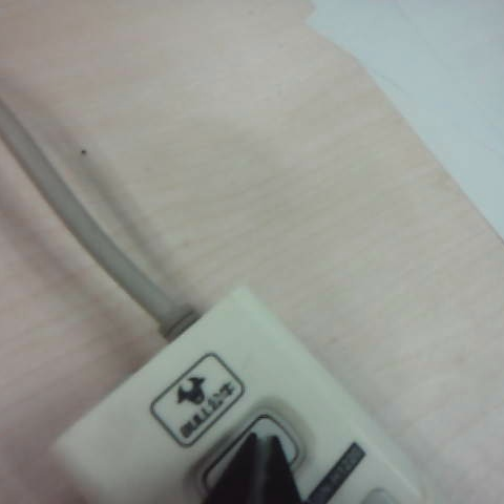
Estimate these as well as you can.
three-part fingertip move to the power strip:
Left by 0.8 cm / up by 0.2 cm / forward by 1.6 cm.
